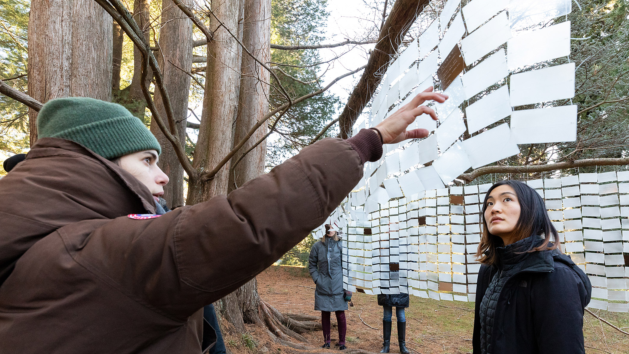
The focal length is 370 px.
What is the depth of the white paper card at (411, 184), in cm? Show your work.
Edge pixels: (406, 173), (416, 193)
True span ~ 12.5 cm
Span in the image = sqrt((416 - 406)**2 + (193 - 173)**2) = 22 px
Depth = focal length * true span / span in the image = 370 * 12.5 / 22 = 210.2 cm
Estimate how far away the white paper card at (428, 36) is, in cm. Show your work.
Edge pixels: (438, 18), (421, 57)
True span ~ 21.6 cm
Span in the image = sqrt((438 - 421)**2 + (57 - 18)**2) = 43 px
Depth = focal length * true span / span in the image = 370 * 21.6 / 43 = 185.9 cm
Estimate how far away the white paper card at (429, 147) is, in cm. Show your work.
Edge pixels: (428, 136), (428, 162)
True span ~ 13.1 cm
Span in the image = 162 - 136 = 26 px
Depth = focal length * true span / span in the image = 370 * 13.1 / 26 = 186.4 cm
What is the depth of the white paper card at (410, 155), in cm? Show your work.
Edge pixels: (417, 143), (401, 170)
True span ~ 18.1 cm
Span in the image = sqrt((417 - 401)**2 + (170 - 143)**2) = 31 px
Depth = focal length * true span / span in the image = 370 * 18.1 / 31 = 216.0 cm
